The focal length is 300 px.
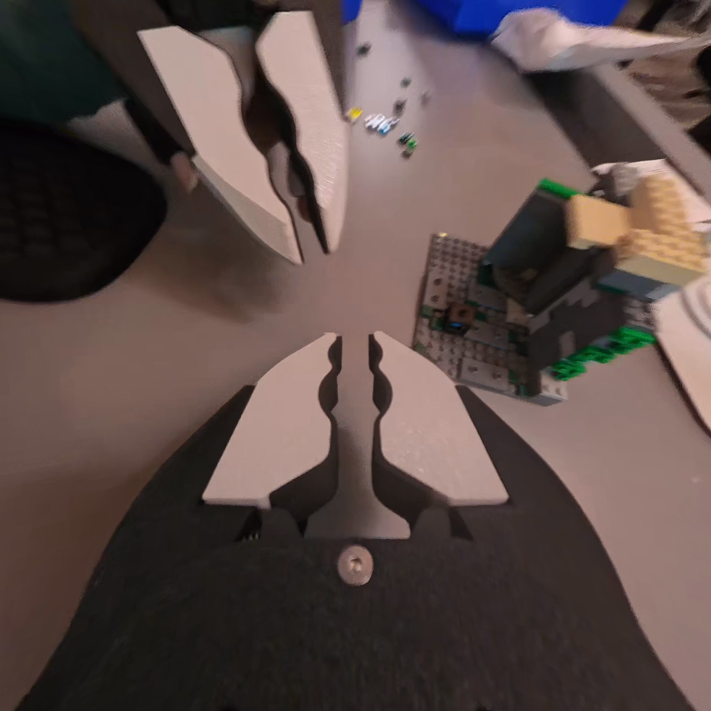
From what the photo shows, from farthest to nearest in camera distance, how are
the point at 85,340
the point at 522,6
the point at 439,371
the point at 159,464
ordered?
1. the point at 522,6
2. the point at 85,340
3. the point at 159,464
4. the point at 439,371

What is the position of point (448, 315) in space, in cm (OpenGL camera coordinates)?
(6.2, 2.7, -20.0)

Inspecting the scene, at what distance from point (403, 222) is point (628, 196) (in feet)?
0.47

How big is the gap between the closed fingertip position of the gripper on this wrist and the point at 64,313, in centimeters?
18.1

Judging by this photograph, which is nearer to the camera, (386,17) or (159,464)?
(159,464)

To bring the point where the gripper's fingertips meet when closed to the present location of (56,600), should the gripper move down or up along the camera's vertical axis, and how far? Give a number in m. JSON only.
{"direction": "down", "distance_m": 0.113}

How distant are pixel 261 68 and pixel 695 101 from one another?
3747mm

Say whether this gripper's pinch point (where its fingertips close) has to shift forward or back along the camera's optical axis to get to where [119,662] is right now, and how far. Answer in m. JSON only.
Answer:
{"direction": "back", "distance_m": 0.104}

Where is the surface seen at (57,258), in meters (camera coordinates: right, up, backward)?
(-0.175, 0.057, -0.175)

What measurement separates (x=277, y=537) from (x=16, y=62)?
289 millimetres

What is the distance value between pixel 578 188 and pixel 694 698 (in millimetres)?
384

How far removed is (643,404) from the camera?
8.27 inches

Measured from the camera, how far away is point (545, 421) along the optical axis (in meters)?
0.19

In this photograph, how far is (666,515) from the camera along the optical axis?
178 mm

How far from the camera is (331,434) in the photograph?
0.257ft

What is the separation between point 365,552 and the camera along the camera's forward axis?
5.2 centimetres

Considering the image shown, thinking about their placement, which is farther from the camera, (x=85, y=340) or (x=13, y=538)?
(x=85, y=340)

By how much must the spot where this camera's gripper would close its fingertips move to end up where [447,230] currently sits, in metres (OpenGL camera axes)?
(0.079, 0.100, -0.114)

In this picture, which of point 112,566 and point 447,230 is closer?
point 112,566

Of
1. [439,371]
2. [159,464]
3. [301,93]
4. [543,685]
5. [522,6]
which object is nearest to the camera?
[543,685]

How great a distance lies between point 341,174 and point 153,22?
81 millimetres

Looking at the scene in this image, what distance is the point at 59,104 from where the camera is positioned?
195 mm

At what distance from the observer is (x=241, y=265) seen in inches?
8.39

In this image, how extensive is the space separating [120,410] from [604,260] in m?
0.26

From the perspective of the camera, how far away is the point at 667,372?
0.23m

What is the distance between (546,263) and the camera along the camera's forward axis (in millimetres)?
216

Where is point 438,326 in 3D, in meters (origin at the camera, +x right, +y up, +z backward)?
(0.058, 0.020, -0.207)
